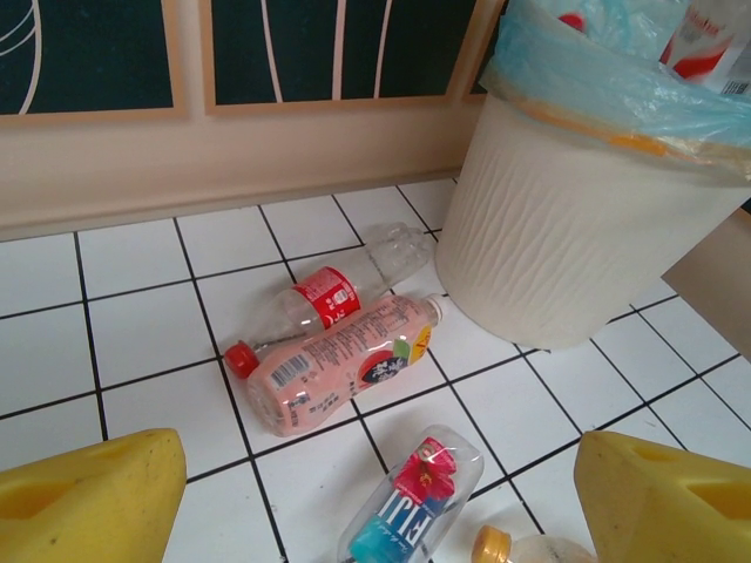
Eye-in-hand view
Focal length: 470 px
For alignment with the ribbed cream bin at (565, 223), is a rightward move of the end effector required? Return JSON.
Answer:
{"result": true}
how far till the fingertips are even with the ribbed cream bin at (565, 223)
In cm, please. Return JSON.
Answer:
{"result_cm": 29.7}
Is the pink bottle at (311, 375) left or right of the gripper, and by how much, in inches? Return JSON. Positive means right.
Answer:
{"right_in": -2.0}
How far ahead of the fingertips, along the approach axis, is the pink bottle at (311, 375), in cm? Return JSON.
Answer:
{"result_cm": 22.6}
